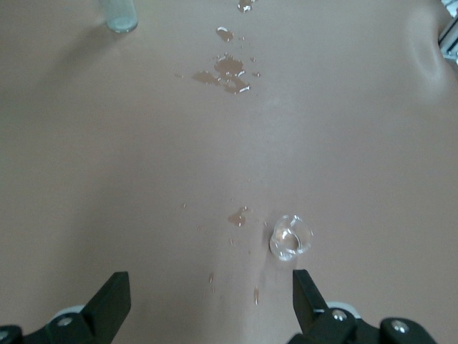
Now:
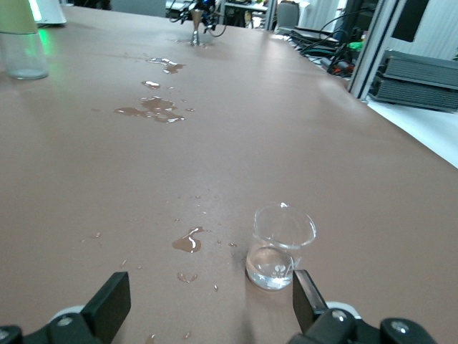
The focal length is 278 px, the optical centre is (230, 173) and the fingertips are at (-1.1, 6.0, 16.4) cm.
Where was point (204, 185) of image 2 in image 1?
[255, 169]
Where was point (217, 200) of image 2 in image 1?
[262, 184]
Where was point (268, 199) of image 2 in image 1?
[303, 187]
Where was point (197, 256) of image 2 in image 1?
[241, 229]
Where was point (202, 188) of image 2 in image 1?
[253, 172]
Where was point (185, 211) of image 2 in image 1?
[239, 192]
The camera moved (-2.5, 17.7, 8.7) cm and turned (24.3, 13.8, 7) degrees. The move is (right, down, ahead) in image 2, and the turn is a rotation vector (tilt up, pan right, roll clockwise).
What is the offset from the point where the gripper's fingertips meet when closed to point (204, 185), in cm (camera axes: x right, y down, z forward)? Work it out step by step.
Match in image 1: (255, 169)
Lens distortion: small
Without the rotation = (255, 169) rotated by (-24.3, -13.8, -7) degrees = (193, 295)
Shift in y = 295 - 185 = 110 px
Pixels from centre = 295 - 173 = 122 px
Depth = (focal length * move down - pixels from centre * move ahead) / shift = (278 * 17.7 - 122 * 8.7) / 110 = (4920.6 - 1061.4) / 110 = 3859.2 / 110 = 35.1 cm
Right of the camera = (x - centre x) * depth / focal length = (204 - 230) * 35.1 / 278 = -3.3 cm
Down from the camera = (y - centre y) * depth / focal length = (185 - 173) * 35.1 / 278 = 1.5 cm
From the fingertips = (right, down, depth) - fingertips = (-3.3, 1.5, 35.1) - (-1.1, 6.0, 16.4) = (-2.2, -4.5, 18.7) cm
Would closing now pinch that exact spot? no
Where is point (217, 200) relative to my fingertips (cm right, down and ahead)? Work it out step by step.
Match in image 1: (262, 184)
Lens distortion: small
Without the rotation = (262, 184) rotated by (-24.3, -13.8, -7) degrees = (203, 312)
Shift in y = 312 - 200 = 112 px
Pixels from centre = 312 - 173 = 139 px
Depth = (focal length * move down - pixels from centre * move ahead) / shift = (278 * 17.7 - 139 * 8.7) / 112 = (4920.6 - 1209.3) / 112 = 3711.3 / 112 = 33.1 cm
Right of the camera = (x - centre x) * depth / focal length = (217 - 230) * 33.1 / 278 = -1.5 cm
Down from the camera = (y - centre y) * depth / focal length = (200 - 173) * 33.1 / 278 = 3.2 cm
From the fingertips = (right, down, depth) - fingertips = (-1.5, 3.2, 33.1) - (-1.1, 6.0, 16.4) = (-0.4, -2.8, 16.7) cm
Would closing now pinch that exact spot? no
